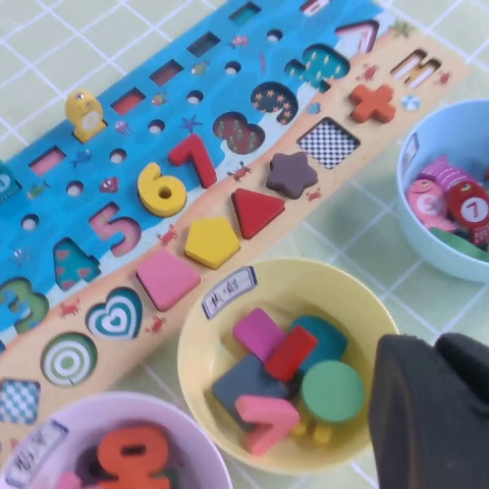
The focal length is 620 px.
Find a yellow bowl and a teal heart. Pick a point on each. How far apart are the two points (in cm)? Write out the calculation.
Yellow bowl: pixel (290, 287), depth ≈ 37.4 cm
Teal heart: pixel (116, 318), depth ≈ 39.6 cm
Offset in the image plane ≈ 11.0 cm
Depth offset = 39.6 - 37.4 = 2.2 cm
Straight-line distance = √(offset in the image plane² + depth offset²) = √(11.0² + 2.2²) = 11.2 cm
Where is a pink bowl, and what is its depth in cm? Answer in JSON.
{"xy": [48, 452], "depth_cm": 33.2}
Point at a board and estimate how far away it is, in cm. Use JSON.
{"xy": [10, 308], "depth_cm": 40.2}
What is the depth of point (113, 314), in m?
0.398
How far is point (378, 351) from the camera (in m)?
0.115
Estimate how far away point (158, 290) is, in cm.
39.4
